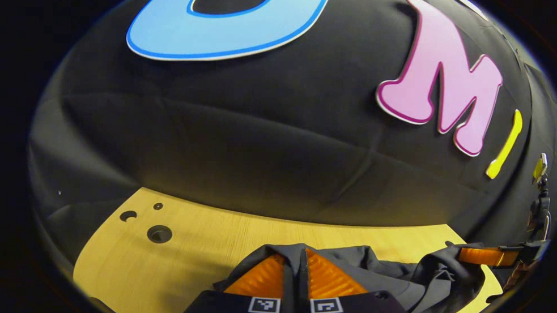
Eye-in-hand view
In three-dimensional space, how far apart are pixel (x=326, y=167) and pixel (x=311, y=257), in metres? approx. 0.194 metres
How far does the camera sit from pixel (x=301, y=166), in metres? approx. 0.283 metres
What distance separates pixel (x=300, y=120) from the camera, in metres? approx. 0.238 metres
